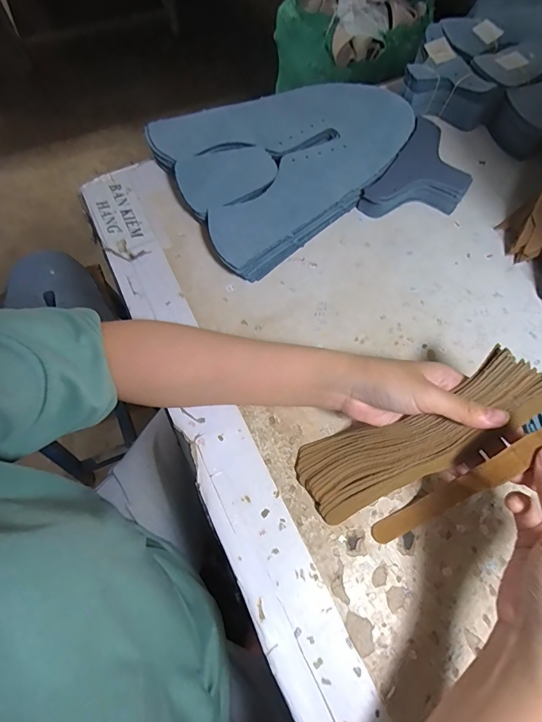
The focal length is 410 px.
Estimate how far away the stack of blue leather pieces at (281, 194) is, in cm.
47.1
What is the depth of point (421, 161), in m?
0.448
